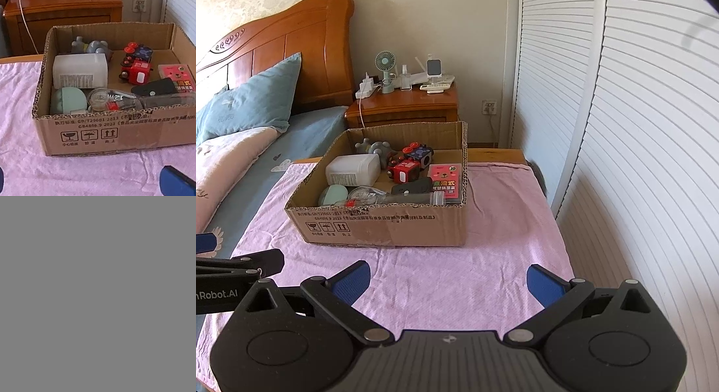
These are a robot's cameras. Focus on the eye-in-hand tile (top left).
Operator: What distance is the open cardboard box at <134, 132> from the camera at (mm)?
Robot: 297
